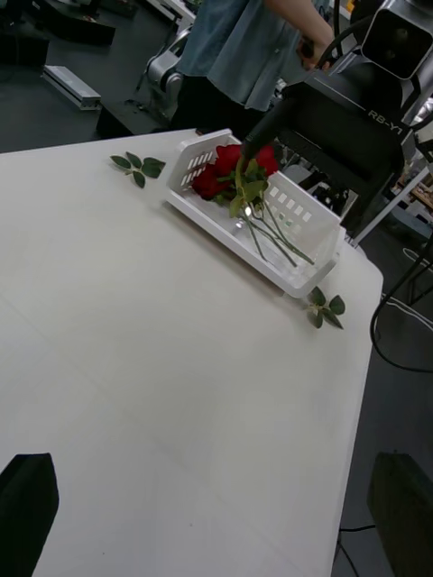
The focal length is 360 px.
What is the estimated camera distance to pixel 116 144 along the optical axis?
2.563 ft

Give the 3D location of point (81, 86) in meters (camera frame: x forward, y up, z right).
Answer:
(2.447, 1.418, -0.928)

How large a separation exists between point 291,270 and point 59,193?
0.48m

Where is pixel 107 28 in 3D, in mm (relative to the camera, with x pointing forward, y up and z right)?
(3334, 2487, -1017)

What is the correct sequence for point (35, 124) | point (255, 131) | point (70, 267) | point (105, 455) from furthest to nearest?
1. point (35, 124)
2. point (70, 267)
3. point (105, 455)
4. point (255, 131)

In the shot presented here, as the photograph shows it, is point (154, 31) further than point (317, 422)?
Yes

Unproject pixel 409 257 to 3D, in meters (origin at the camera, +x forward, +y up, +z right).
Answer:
(3.974, 0.354, 2.208)

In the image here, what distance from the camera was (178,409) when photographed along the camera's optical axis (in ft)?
1.41

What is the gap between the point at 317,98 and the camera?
0.28 metres

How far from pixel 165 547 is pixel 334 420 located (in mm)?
322

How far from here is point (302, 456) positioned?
1.549 ft

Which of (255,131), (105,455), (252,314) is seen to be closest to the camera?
(255,131)

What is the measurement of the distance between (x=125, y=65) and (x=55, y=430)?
3925mm

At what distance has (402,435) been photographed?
6.212 feet

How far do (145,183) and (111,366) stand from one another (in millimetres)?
440

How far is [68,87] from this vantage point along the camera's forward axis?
7.766 feet

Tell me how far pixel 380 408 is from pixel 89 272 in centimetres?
194.6

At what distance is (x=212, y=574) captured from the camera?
0.33m

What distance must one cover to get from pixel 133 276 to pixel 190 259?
13.2 centimetres

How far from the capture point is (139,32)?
14.678ft

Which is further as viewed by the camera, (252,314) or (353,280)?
(353,280)

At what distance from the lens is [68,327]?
42.9 cm

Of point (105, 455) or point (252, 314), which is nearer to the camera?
point (105, 455)
